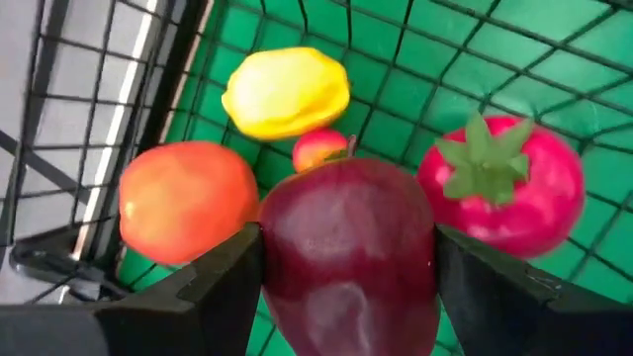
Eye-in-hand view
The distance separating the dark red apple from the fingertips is 0.022 m.
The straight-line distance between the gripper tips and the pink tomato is 0.068 m.
